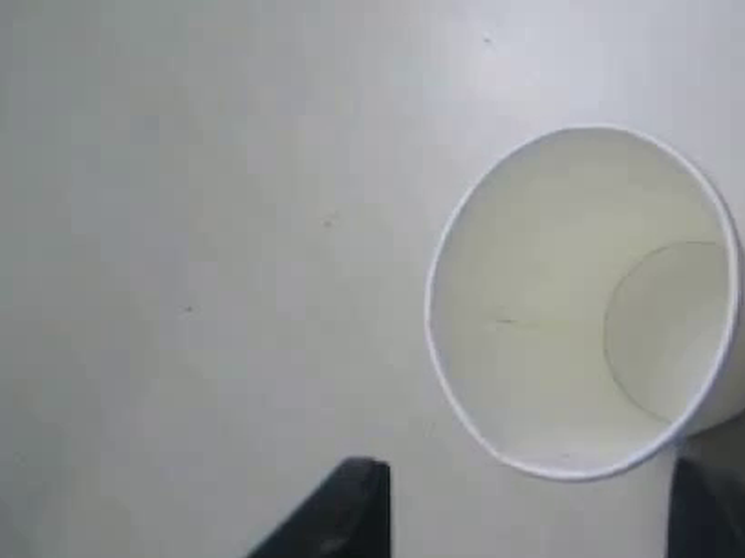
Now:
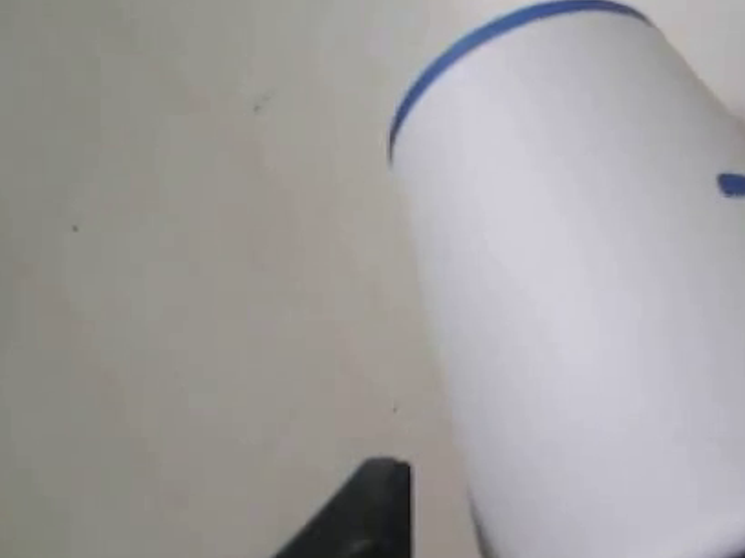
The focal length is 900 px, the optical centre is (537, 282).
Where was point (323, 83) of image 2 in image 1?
[371, 206]
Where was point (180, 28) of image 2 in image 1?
[261, 163]
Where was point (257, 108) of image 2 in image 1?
[322, 223]
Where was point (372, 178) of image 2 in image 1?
[409, 272]
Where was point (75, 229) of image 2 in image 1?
[184, 310]
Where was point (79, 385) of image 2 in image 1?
[193, 423]
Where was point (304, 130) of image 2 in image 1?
[358, 239]
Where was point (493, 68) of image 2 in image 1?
[498, 234]
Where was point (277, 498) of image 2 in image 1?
hidden
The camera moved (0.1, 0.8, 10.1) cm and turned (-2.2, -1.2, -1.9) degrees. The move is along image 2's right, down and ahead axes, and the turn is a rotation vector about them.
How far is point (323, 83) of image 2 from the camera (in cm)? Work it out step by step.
Same point in image 1: (371, 206)
Lens distortion: small
Without the rotation = (371, 206) rotated by (2.2, 1.2, 1.9) degrees = (393, 166)
Shift in y = 166 - 83 = 83 px
Pixels from centre = 166 - 282 = -116 px
Depth = (focal length * move down - pixels from centre * move ahead) / shift = (900 * 0.8 - (-116) * 10.1) / 83 = (720 - (-1171.6)) / 83 = 1891.6 / 83 = 22.8 cm
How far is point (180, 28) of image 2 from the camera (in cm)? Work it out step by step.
Same point in image 1: (261, 163)
Lens distortion: small
Without the rotation = (261, 163) rotated by (2.2, 1.2, 1.9) degrees = (285, 120)
Shift in x = 285 - 180 = 105 px
Pixels from centre = 285 - 537 = -252 px
Depth = (focal length * move right - pixels from centre * move ahead) / shift = (900 * 0.1 - (-252) * 10.1) / 105 = (90 - (-2545.2)) / 105 = 2635.2 / 105 = 25.1 cm
